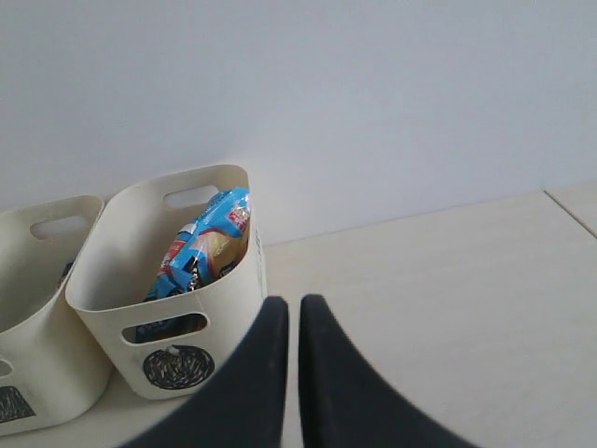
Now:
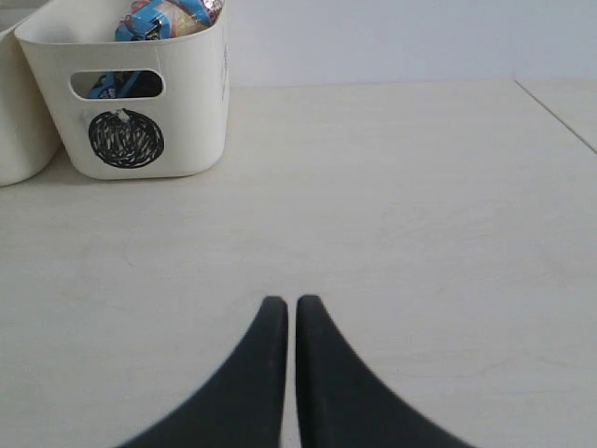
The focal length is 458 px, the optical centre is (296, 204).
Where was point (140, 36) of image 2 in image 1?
[181, 287]
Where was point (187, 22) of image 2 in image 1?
[219, 241]
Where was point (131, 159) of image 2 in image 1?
[185, 381]
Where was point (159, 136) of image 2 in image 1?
[208, 359]
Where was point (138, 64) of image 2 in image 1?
[182, 311]
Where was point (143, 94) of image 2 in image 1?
[189, 330]
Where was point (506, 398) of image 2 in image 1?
out of view
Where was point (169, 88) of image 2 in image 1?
[213, 320]
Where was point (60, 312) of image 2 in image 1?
out of view
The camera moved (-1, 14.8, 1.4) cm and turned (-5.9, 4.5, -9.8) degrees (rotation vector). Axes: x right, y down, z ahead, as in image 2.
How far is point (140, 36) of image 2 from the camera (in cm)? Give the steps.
Match in image 1: (181, 287)
Lens distortion: small
Corrected for the turn = (181, 287) rotated by (5.9, -4.5, 9.8) degrees = (135, 217)
Parallax in y = 217 - 36 = 181 px
Pixels from centre = 217 - 204 = 13 px
Depth = (focal length * move down - pixels from centre * move ahead) / parallax = (458 * 14.8 - 13 * 1.4) / 181 = (6778.4 - 18.2) / 181 = 6760.2 / 181 = 37.3 cm
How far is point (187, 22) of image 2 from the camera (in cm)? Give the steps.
Match in image 1: (219, 241)
Lens distortion: small
Corrected for the turn = (219, 241) rotated by (5.9, -4.5, 9.8) degrees = (180, 177)
Parallax in y = 177 - 22 = 155 px
Pixels from centre = 177 - 204 = -27 px
Depth = (focal length * move down - pixels from centre * move ahead) / parallax = (458 * 14.8 - (-27) * 1.4) / 155 = (6778.4 - (-37.8)) / 155 = 6816.2 / 155 = 44.0 cm
